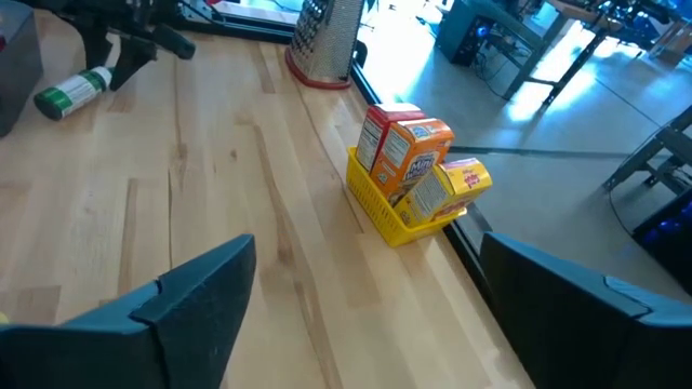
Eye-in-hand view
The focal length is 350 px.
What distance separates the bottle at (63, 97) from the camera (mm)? 432 millimetres
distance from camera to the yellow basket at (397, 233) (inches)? 17.2 inches
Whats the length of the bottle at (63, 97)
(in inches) 3.9 inches
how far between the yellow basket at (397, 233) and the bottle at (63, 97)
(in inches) 17.6 inches
